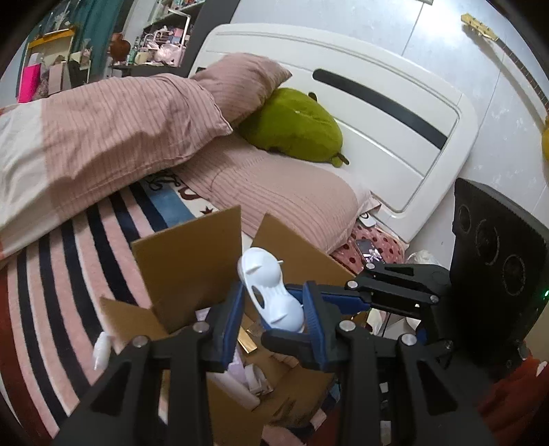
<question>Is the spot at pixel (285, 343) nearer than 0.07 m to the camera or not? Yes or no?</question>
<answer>No.</answer>
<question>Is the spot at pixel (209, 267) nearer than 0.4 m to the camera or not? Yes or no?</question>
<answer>Yes.</answer>
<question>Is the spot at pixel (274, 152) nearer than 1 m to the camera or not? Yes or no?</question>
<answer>Yes.</answer>
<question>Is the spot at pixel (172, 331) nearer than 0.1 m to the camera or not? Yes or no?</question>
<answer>No.</answer>
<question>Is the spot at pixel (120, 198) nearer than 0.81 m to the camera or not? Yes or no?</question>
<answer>Yes.</answer>
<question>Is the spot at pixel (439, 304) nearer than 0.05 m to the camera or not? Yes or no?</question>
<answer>No.</answer>
